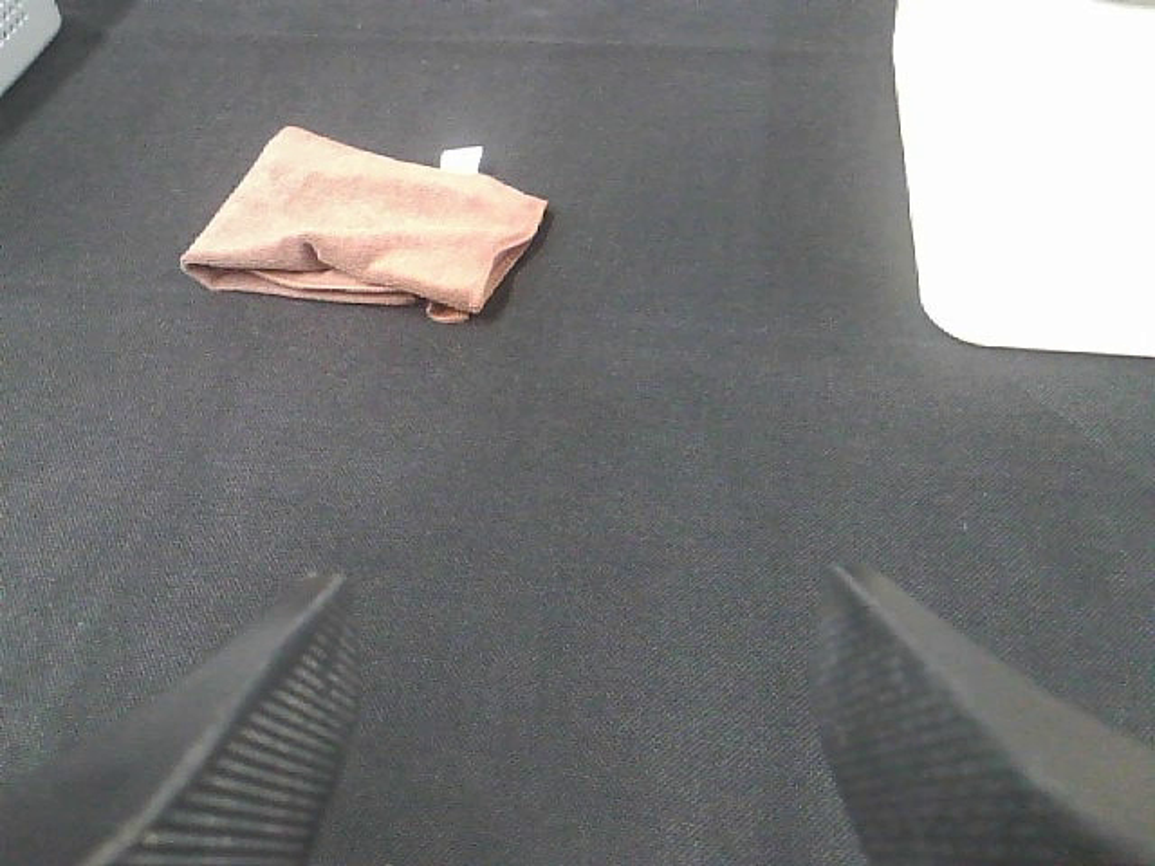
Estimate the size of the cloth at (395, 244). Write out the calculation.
True size ≈ 18.0 cm
Edges: (225, 201), (505, 272)
Size in pixels = √((505 − 225)² + (272 − 201)²) = 289 px
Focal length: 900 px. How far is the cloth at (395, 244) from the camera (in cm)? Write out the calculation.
Depth = focal length × true size ÷ size in pixels = 900 × 18.0 ÷ 289 = 56.1 cm
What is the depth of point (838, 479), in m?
0.42
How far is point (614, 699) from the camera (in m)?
0.36
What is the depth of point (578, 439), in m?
0.45
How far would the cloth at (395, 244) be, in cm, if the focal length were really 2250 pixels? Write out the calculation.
Depth = focal length × true size ÷ size in pixels = 2250 × 18.0 ÷ 289 = 140.1 cm
